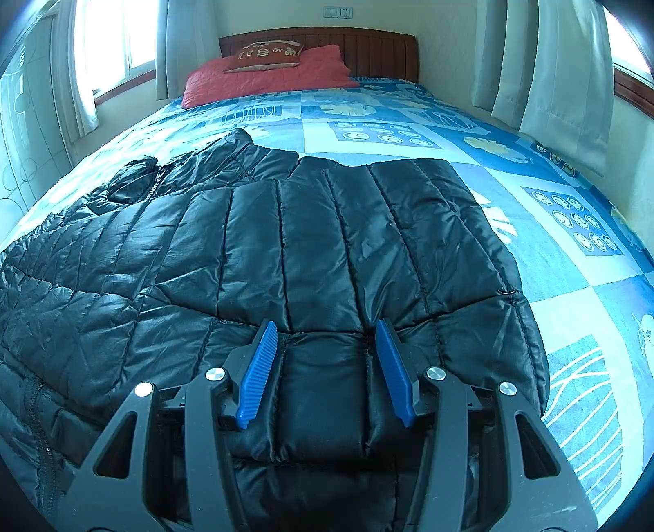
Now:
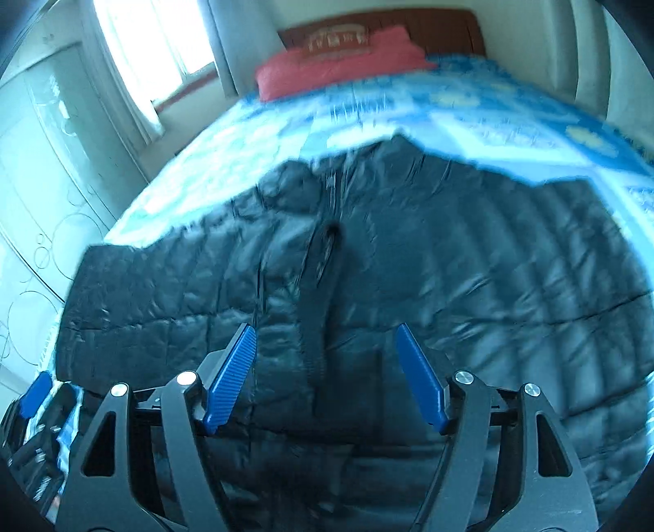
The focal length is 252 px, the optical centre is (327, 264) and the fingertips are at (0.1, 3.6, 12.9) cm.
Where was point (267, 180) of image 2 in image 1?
[118, 173]
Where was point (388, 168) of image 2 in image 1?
[210, 160]
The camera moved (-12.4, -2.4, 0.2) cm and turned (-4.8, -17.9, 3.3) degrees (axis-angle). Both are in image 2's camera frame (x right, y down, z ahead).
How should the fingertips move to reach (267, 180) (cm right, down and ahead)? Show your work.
Match in image 1: (118, 173)
Lens distortion: too large to triangulate
Estimated depth ≈ 28.9 cm
Right of the camera ≈ -7.3 cm
Down from the camera ≈ -10.2 cm
Offset = (right, down, depth) - fingertips = (-7.3, -10.2, 28.9) - (0.1, 3.6, 12.9) = (-7.4, -13.8, 16.0) cm
If I closed now, would that point be between the fingertips? no
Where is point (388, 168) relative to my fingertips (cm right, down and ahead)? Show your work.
Match in image 1: (210, 160)
Lens distortion: too large to triangulate
Estimated depth ≈ 24.8 cm
Right of the camera ≈ 6.5 cm
Down from the camera ≈ -10.1 cm
Offset = (right, down, depth) - fingertips = (6.5, -10.1, 24.8) - (0.1, 3.6, 12.9) = (6.4, -13.7, 11.9) cm
If I closed now, would that point be between the fingertips? no
